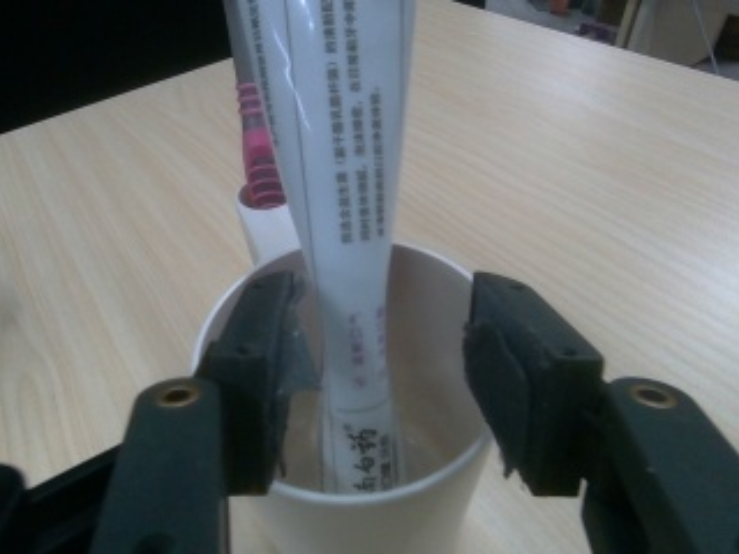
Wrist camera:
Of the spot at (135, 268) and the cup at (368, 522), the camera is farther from the spot at (135, 268).
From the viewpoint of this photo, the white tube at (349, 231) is nine centimetres away.
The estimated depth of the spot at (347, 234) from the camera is nine centimetres.
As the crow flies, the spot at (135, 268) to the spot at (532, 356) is twenty-six centimetres.
